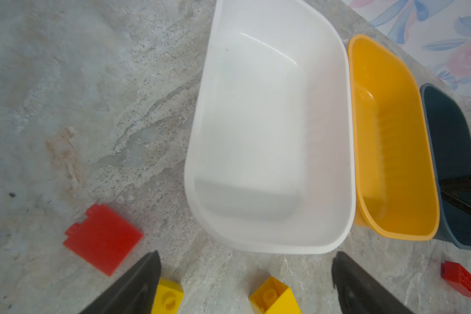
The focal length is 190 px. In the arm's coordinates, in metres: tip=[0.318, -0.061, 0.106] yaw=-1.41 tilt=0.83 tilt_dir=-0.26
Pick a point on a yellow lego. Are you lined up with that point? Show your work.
Yellow lego: pixel (273, 302)
Going straight down, the gripper lands at: (202, 238)
Offset right in the picture ≈ 0.061 m
Offset up in the picture ≈ -0.050 m
Picture right, in the arm's axes = (cos(yaw), sin(yaw)) = (cos(-1.41), sin(-1.41)) = (0.160, -0.987)
Picture up, in the arm's axes = (-sin(yaw), cos(yaw)) = (0.987, 0.160)
Move = offset right × picture right + offset up × picture up = 0.061 × (0.160, -0.987) + (-0.050) × (0.987, 0.160) = (-0.040, -0.068) m
Target = tip + move = (0.318, -0.061) + (-0.040, -0.068) = (0.278, -0.129) m
Length of the move = √((-0.040)² + (-0.068)²) = 0.079 m
Lined up (within 0.02 m)? 0.079 ≥ 0.02, so no
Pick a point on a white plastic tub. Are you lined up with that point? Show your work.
White plastic tub: pixel (269, 169)
Going straight down, the gripper lands at: (202, 238)
Offset right in the picture ≈ 0.075 m
Offset up in the picture ≈ 0.067 m
Picture right, in the arm's axes = (cos(yaw), sin(yaw)) = (cos(-1.41), sin(-1.41)) = (0.160, -0.987)
Picture up, in the arm's axes = (-sin(yaw), cos(yaw)) = (0.987, 0.160)
Move = offset right × picture right + offset up × picture up = 0.075 × (0.160, -0.987) + 0.067 × (0.987, 0.160) = (0.078, -0.063) m
Target = tip + move = (0.318, -0.061) + (0.078, -0.063) = (0.396, -0.124) m
Length of the move = √(0.078² + (-0.063)²) = 0.100 m
Lined up (within 0.02 m)? 0.100 ≥ 0.02, so no
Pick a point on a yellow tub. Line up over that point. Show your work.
Yellow tub: pixel (398, 207)
Going straight down, the gripper lands at: (202, 238)
Offset right in the picture ≈ 0.287 m
Offset up in the picture ≈ 0.025 m
Picture right, in the arm's axes = (cos(yaw), sin(yaw)) = (cos(-1.41), sin(-1.41)) = (0.160, -0.987)
Picture up, in the arm's axes = (-sin(yaw), cos(yaw)) = (0.987, 0.160)
Move = offset right × picture right + offset up × picture up = 0.287 × (0.160, -0.987) + 0.025 × (0.987, 0.160) = (0.071, -0.279) m
Target = tip + move = (0.318, -0.061) + (0.071, -0.279) = (0.389, -0.340) m
Length of the move = √(0.071² + (-0.279)²) = 0.288 m
Lined up before the move (within 0.02 m)? 0.288 ≥ 0.02, so no
